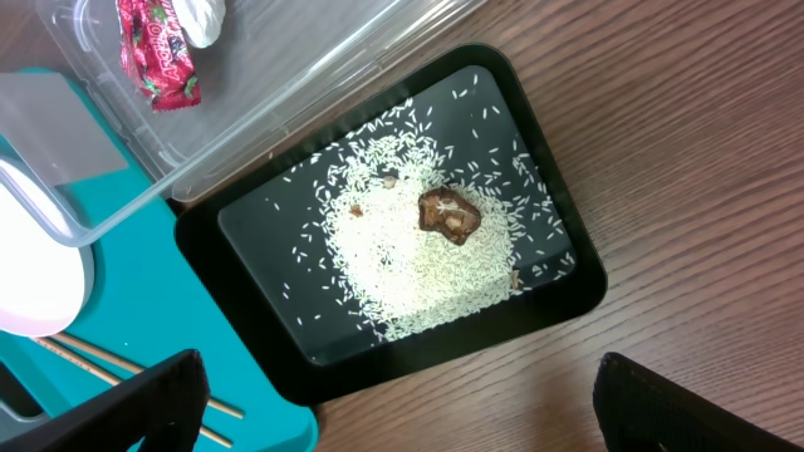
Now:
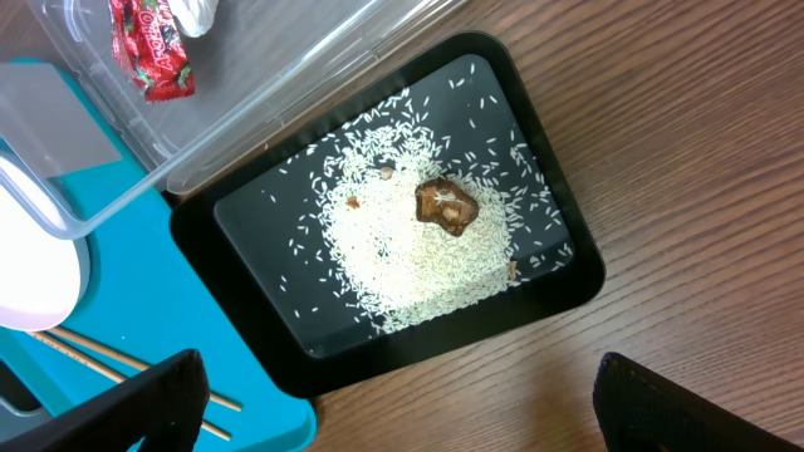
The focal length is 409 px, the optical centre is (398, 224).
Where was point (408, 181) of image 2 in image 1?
[412, 190]
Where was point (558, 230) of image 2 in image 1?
[560, 239]
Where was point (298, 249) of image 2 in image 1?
[301, 256]
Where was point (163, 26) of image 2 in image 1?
[171, 38]
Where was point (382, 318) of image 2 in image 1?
[384, 326]
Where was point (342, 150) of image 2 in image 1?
[345, 158]
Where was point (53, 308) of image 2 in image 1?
[56, 314]
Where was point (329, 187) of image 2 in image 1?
[333, 196]
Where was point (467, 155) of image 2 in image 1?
[470, 164]
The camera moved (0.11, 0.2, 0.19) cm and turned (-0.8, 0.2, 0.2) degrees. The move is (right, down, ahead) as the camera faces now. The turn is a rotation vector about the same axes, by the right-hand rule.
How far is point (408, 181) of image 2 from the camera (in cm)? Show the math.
Match in image 1: (412, 190)
Lens distortion: small
With the camera's turn undone = (412, 190) rotated by (0.8, -0.2, -0.2) degrees = (410, 184)
Disparity in y = 184 - 181 = 3 px, too small to triangulate
Estimated depth ≈ 29.7 cm
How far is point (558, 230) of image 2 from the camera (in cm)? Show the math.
Match in image 1: (560, 239)
Lens distortion: small
With the camera's turn undone = (560, 239) rotated by (0.8, -0.2, -0.2) degrees = (558, 233)
Disparity in y = 233 - 230 = 3 px, too small to triangulate
Estimated depth ≈ 29.1 cm
